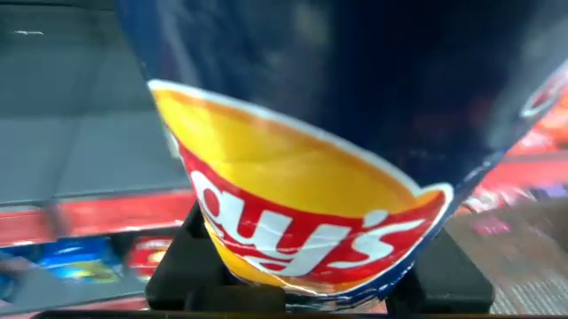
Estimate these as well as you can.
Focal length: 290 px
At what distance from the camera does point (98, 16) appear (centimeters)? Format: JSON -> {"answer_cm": 43.2}
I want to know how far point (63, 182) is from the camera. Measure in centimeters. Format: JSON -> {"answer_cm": 30.8}
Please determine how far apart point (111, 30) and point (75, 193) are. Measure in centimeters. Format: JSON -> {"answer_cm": 28.0}
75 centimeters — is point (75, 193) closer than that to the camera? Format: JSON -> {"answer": true}
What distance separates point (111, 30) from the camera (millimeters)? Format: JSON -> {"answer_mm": 446}
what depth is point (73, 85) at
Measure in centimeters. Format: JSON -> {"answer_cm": 40.0}
